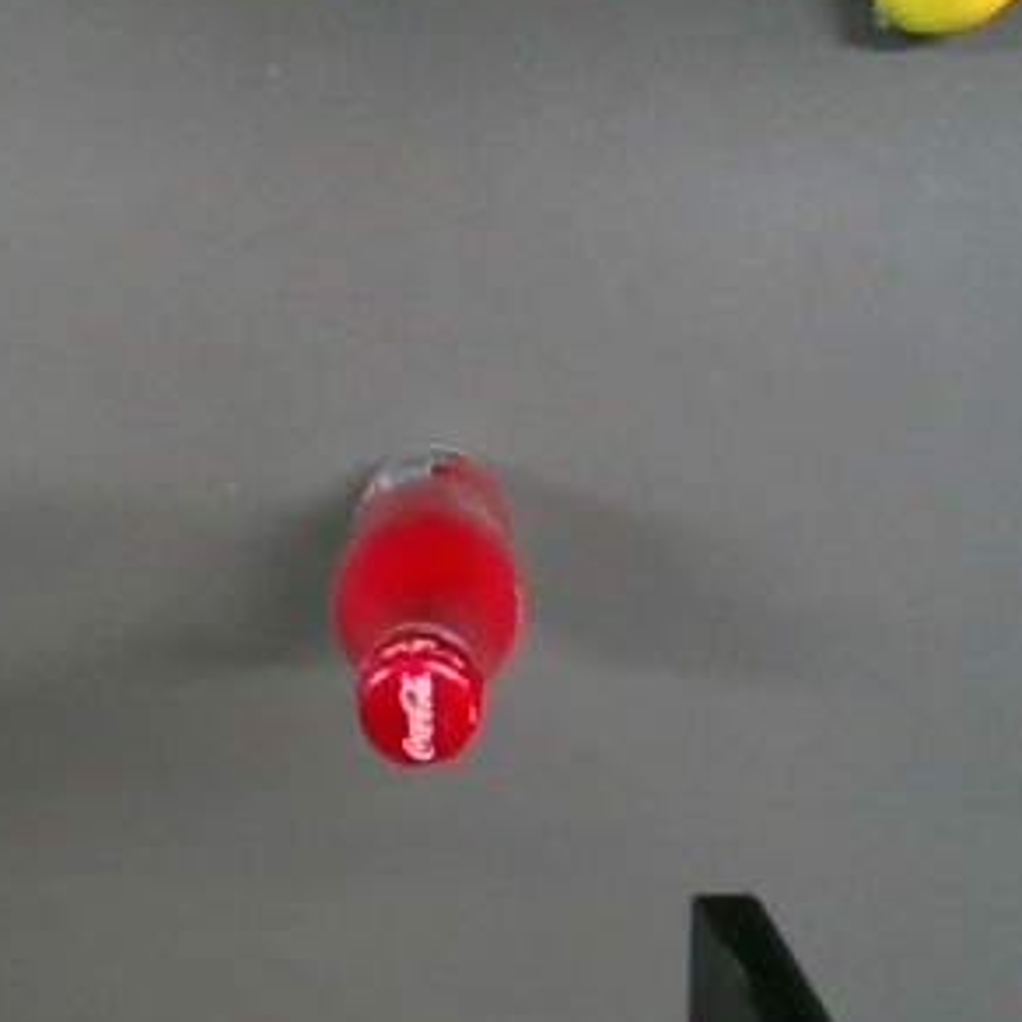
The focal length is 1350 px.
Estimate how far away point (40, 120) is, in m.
0.46
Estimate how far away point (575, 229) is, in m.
0.46
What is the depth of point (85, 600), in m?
0.49
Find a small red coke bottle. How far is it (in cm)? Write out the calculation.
Pixel: (428, 575)
Edges: (334, 607), (519, 607)
Apparent size = 519 - 334 = 185 px
Physical size ≈ 4.9 cm
Depth = focal length · physical size / apparent size = 1350 · 4.9 / 185 = 35.8 cm
